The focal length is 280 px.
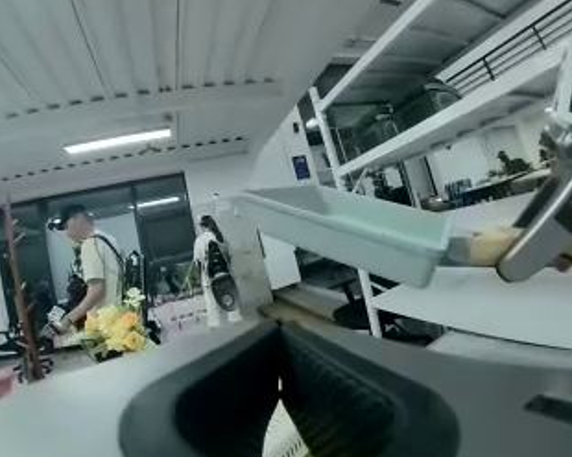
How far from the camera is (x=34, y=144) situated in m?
2.591

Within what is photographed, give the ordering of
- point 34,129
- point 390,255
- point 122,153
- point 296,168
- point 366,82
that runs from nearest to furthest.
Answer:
1. point 390,255
2. point 366,82
3. point 34,129
4. point 122,153
5. point 296,168

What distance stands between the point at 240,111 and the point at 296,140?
1635 mm

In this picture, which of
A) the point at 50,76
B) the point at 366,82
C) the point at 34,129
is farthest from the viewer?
the point at 34,129

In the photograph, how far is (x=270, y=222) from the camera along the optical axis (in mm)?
260

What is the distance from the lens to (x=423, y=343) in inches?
74.85

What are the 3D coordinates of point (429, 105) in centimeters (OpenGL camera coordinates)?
(64.5, 52.6, -108.8)

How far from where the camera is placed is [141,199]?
167.46 inches

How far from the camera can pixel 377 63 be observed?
47.09 inches

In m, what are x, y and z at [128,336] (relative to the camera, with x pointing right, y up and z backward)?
(-0.353, -0.257, -0.572)

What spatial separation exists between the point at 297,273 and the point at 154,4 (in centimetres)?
402.7

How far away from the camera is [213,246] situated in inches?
127.44

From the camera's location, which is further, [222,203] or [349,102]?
[222,203]

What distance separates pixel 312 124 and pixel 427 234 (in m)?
5.305

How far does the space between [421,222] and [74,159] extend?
4620 mm

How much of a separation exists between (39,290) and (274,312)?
372.5 cm

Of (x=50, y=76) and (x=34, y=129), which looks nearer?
(x=50, y=76)

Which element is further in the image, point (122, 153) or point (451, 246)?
point (122, 153)

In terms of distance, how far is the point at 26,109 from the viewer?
6.341 feet

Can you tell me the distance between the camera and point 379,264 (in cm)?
20.8

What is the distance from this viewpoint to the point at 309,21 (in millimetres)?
2038

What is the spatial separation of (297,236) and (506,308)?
1228mm

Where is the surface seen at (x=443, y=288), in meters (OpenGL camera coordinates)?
(0.872, -0.349, -1.454)
